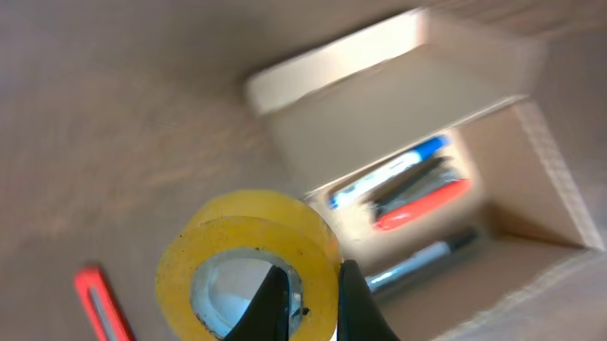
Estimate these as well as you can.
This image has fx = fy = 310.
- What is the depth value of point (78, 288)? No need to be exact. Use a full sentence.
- In camera coordinates, point (78, 288) has a depth of 29 cm.
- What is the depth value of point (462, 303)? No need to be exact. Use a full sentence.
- In camera coordinates, point (462, 303) has a depth of 25 cm.
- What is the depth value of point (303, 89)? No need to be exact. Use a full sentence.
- In camera coordinates, point (303, 89) has a depth of 33 cm.
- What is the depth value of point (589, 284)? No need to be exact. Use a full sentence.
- In camera coordinates, point (589, 284) has a depth of 34 cm.
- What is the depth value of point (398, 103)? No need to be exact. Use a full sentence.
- In camera coordinates, point (398, 103) has a depth of 27 cm.
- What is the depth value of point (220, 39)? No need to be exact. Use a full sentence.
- In camera coordinates, point (220, 39) has a depth of 32 cm.
